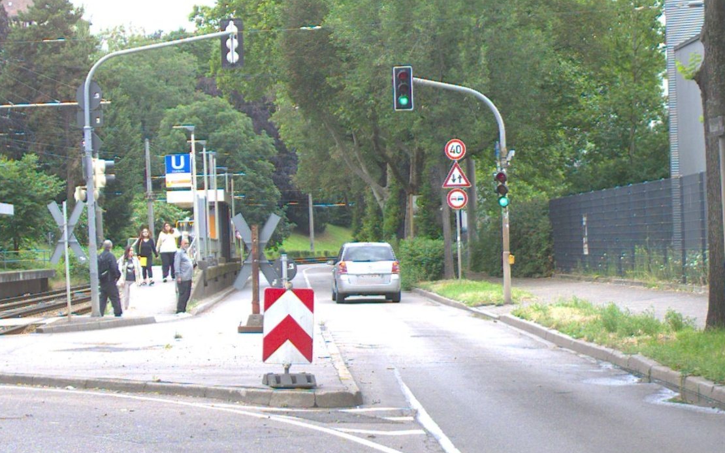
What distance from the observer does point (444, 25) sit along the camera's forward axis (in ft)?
218

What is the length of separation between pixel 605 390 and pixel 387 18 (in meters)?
44.5

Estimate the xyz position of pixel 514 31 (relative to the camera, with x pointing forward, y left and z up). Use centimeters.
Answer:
(6690, -453, 576)

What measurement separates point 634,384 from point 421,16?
4316cm

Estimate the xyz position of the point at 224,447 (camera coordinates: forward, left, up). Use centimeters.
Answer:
(1712, 106, -168)

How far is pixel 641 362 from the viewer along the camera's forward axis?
28577mm

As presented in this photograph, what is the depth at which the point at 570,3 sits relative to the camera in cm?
7403

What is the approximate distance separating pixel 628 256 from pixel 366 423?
44.0 metres

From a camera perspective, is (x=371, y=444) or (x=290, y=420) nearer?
(x=371, y=444)

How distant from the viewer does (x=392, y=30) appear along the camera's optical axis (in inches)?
2697

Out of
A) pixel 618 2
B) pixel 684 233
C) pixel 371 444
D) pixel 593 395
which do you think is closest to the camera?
pixel 371 444

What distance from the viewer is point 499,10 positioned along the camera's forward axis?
220 ft

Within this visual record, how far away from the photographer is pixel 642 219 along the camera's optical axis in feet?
196

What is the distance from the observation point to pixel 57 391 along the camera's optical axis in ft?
76.8

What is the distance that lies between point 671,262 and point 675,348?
2803 cm

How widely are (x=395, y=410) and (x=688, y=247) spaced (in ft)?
107

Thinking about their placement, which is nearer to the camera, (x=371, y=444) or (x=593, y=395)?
(x=371, y=444)

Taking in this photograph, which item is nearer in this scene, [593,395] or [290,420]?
[290,420]

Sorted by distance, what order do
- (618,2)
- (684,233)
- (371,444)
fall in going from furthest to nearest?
(618,2), (684,233), (371,444)

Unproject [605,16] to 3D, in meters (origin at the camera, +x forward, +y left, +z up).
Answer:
(74.32, -8.04, 6.89)

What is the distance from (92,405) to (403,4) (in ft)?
156

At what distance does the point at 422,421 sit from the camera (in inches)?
781

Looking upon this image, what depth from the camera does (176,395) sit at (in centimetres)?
2234
